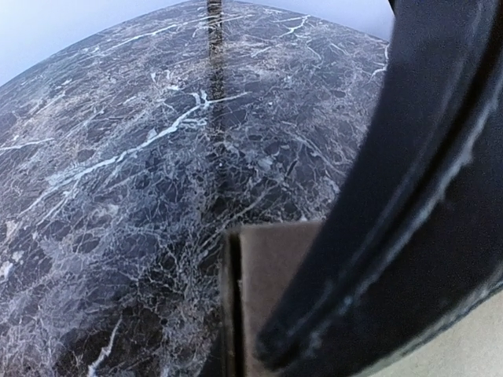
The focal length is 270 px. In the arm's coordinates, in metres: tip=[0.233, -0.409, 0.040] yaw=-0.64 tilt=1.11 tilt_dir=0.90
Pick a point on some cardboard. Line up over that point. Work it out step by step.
Cardboard: at (264, 255)
Spot straight below the gripper: (251, 332)
Gap right in the picture: about -0.001 m
Gap up in the picture: about 0.004 m
Picture right, in the arm's axes = (cos(yaw), sin(yaw)) = (cos(-0.64), sin(-0.64)) = (0.802, -0.597)
Picture up, in the arm's axes = (-sin(yaw), cos(yaw)) = (0.597, 0.802)
Move = gap right * picture right + gap up * picture up = -0.001 * (0.802, -0.597) + 0.004 * (0.597, 0.802) = (0.002, 0.004) m
Goal = tip + move = (0.233, -0.409) + (0.002, 0.004) = (0.235, -0.405) m
Length of the move = sqrt(0.002^2 + 0.004^2) = 0.004 m
Lined up to begin with (within 0.02 m)? 0.004 < 0.02, so yes
